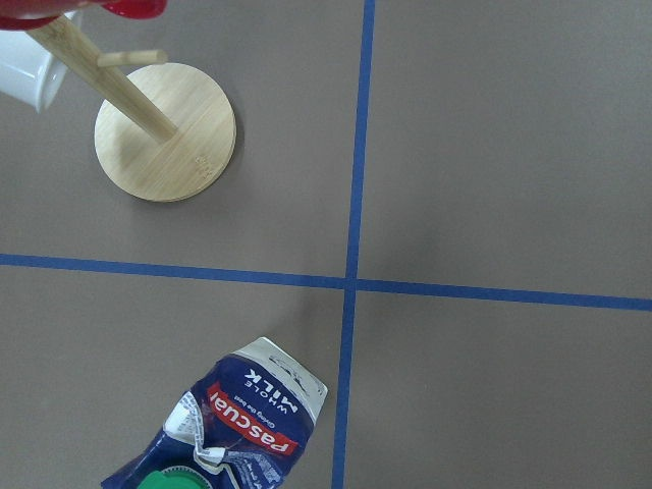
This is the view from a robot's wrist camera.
Of pixel (187, 431) and pixel (320, 328), the shallower in depth is pixel (187, 431).
The range from the camera to pixel (506, 342) is 40.0 centimetres.
distance from pixel (187, 431) to pixel (217, 151) is roughly 26.4 centimetres
